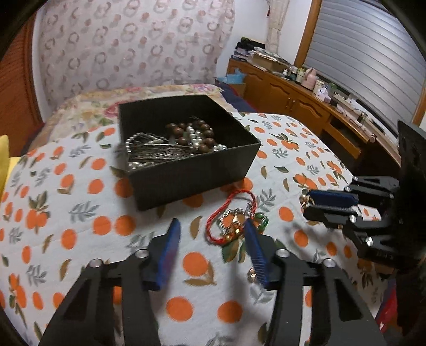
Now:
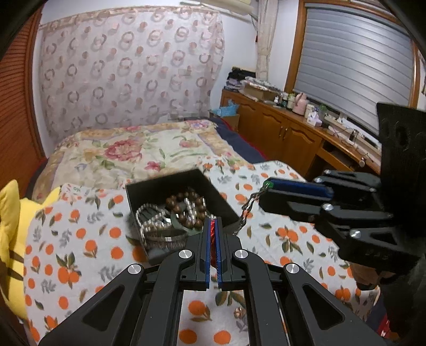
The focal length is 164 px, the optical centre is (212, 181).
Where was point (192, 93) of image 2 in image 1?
[198, 59]
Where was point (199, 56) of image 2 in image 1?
[207, 23]
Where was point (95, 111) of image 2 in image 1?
[96, 76]
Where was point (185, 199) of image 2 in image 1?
[188, 127]
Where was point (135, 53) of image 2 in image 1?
[140, 19]
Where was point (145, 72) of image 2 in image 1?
[150, 37]
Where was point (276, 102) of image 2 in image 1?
[285, 74]
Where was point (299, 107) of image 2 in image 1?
[308, 81]
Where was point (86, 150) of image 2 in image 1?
[84, 110]
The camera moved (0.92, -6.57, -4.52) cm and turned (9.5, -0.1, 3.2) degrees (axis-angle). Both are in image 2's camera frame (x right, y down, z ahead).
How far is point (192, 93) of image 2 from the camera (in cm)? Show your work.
Match in image 1: (198, 59)
Lens distortion: too large to triangulate
Depth ≈ 185.0 cm
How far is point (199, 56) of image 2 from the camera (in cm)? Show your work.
Match in image 1: (207, 23)
Lens distortion: too large to triangulate
Depth ≈ 155.4 cm
